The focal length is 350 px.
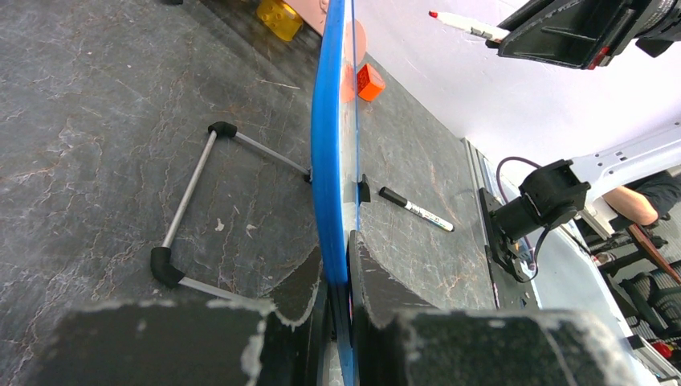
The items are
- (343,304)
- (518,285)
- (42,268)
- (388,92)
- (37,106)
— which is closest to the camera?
(343,304)

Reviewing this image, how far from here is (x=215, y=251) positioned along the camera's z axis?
23.6cm

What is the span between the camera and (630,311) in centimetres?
241.1

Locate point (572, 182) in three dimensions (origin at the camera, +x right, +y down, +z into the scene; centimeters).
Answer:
(34.4, -1.8, 52.4)

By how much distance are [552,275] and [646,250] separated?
2.47 meters

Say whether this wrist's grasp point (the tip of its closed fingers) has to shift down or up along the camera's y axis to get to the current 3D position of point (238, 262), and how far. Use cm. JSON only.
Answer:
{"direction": "down", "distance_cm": 2.9}

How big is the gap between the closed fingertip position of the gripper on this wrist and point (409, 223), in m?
0.30

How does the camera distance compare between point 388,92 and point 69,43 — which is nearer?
point 69,43

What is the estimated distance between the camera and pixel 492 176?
81.9 centimetres

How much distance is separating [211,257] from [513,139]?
0.81m

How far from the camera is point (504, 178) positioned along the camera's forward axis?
0.89 metres

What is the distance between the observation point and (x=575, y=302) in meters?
0.68

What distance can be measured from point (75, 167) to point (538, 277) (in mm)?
674

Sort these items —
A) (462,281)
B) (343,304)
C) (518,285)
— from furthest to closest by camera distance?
(518,285) > (462,281) > (343,304)

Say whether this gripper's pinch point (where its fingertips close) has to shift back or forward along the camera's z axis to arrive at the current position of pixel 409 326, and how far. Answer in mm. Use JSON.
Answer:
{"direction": "back", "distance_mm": 116}

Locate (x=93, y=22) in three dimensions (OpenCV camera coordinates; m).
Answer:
(-0.206, -0.140, 0.281)

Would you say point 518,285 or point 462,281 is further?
point 518,285

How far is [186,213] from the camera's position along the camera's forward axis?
23.8cm

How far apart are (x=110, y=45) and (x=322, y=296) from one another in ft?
1.01

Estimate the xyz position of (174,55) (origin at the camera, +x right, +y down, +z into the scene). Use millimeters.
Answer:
(-161, -130, 323)

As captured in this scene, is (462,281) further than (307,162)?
Yes

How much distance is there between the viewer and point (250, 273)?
0.801 ft

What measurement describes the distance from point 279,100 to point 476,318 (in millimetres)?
392

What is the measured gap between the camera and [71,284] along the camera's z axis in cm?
17.3

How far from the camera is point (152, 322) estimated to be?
3.4 cm

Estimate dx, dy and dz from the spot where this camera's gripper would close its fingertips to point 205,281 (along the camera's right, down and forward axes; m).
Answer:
(-0.087, 0.036, 0.070)

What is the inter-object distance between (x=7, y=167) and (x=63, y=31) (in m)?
0.13
